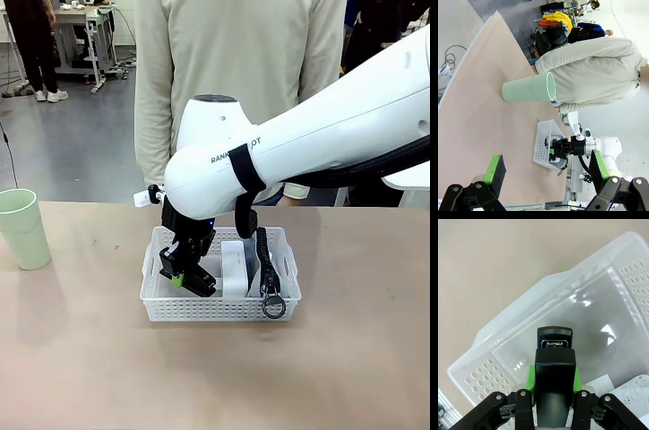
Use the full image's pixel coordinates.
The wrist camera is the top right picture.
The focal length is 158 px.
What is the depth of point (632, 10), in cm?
374.6
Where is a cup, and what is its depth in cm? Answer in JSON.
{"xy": [526, 90], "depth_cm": 46.1}
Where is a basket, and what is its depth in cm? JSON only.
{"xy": [542, 141], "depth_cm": 70.9}
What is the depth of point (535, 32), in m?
2.93
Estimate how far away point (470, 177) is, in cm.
34.4
